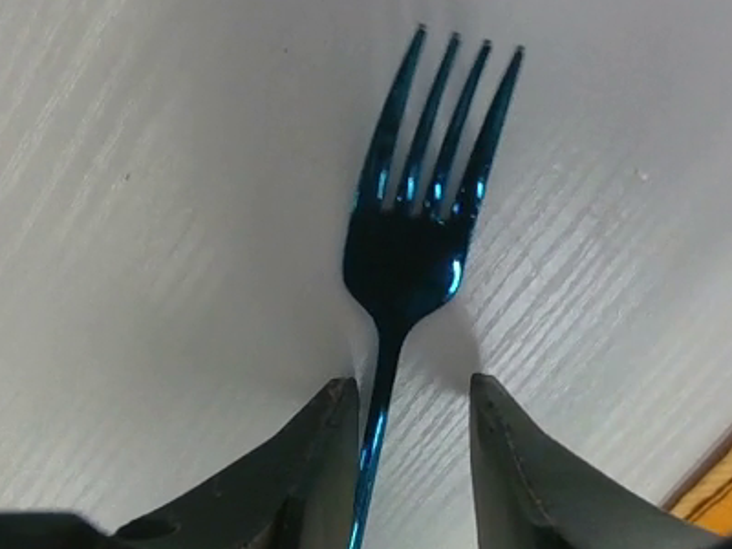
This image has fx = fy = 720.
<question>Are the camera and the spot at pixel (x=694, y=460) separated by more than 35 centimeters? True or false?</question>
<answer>false</answer>
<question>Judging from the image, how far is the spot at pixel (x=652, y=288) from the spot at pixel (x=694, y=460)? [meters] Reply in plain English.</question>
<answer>A string stretched from the spot at pixel (x=652, y=288) to the spot at pixel (x=694, y=460) would measure 0.047 meters.</answer>
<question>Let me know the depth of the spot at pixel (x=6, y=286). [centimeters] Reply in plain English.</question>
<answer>In camera coordinates, the spot at pixel (x=6, y=286) has a depth of 13.8 centimeters.</answer>
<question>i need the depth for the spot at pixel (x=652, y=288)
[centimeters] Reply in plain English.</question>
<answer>The camera sees the spot at pixel (x=652, y=288) at a depth of 14.3 centimeters.</answer>
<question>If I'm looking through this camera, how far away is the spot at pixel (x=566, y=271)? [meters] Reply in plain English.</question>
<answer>The spot at pixel (x=566, y=271) sits 0.141 meters from the camera.</answer>
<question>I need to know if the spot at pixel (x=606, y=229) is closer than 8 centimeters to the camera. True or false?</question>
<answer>false</answer>
